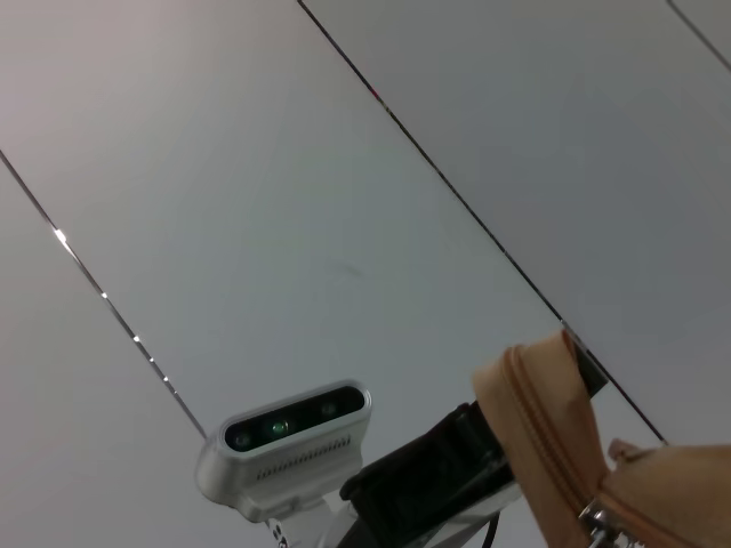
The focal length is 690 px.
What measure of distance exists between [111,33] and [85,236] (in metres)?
0.254

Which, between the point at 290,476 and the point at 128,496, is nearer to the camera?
the point at 290,476

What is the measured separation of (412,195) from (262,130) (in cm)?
19.4

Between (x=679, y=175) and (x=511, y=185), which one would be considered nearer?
(x=679, y=175)

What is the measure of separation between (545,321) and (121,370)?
0.472 metres

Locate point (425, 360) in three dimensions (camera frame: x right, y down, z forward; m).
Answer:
(0.058, 0.095, 0.775)

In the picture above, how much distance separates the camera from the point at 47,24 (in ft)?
2.701

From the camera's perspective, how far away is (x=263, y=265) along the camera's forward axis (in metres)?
0.779

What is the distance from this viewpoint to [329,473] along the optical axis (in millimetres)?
376

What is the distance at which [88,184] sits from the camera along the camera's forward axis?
2.556 ft

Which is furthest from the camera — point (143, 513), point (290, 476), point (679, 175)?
point (143, 513)

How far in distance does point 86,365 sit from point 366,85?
45.4 centimetres

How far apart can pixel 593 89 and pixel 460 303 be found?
303 millimetres

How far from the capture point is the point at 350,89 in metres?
0.847

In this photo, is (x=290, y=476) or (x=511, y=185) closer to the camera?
(x=290, y=476)

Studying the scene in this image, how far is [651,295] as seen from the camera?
0.666 m

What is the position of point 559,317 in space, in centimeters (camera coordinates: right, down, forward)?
(21.6, 4.9, 80.6)

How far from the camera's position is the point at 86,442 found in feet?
2.332

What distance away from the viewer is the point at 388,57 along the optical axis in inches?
30.83

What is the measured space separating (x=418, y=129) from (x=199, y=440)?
427mm

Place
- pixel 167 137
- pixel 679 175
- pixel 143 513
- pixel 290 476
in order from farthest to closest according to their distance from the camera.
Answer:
1. pixel 167 137
2. pixel 143 513
3. pixel 679 175
4. pixel 290 476

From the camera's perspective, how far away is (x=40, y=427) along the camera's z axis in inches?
27.91

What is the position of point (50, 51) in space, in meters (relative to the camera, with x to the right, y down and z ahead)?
(-0.376, -0.261, 0.815)
